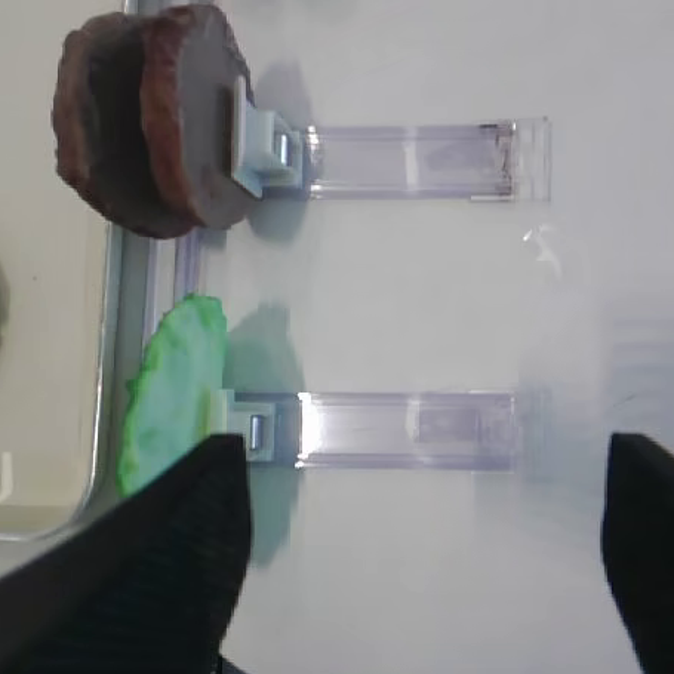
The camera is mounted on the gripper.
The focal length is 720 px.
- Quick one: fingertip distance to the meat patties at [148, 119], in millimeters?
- About 198 millimeters from the meat patties at [148, 119].
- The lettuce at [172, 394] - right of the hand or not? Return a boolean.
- False
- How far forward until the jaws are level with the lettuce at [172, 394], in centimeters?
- Something like 13.1 centimeters.
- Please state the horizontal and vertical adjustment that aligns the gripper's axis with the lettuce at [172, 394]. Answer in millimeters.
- You'd move 91 millimeters to the left and 49 millimeters down.
